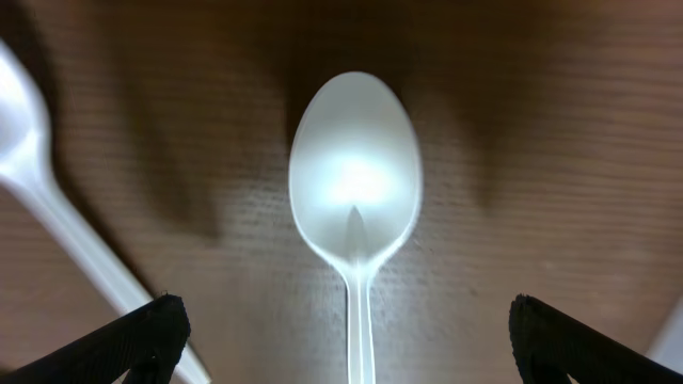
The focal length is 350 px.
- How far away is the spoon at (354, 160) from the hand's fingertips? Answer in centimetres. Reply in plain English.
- The distance separating the spoon at (354, 160) from the fingertips is 4.3 centimeters.
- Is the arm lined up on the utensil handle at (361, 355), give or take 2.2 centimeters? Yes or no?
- No
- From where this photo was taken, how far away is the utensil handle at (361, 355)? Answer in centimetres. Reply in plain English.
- Relative to the camera, the utensil handle at (361, 355) sits at a depth of 14.3 centimeters.
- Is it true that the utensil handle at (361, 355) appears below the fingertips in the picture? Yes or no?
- Yes.
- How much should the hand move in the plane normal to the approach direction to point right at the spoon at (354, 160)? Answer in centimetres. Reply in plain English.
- To line the gripper up with the spoon at (354, 160) in its own frame, it should move 0.4 centimeters right and 3.9 centimeters up.
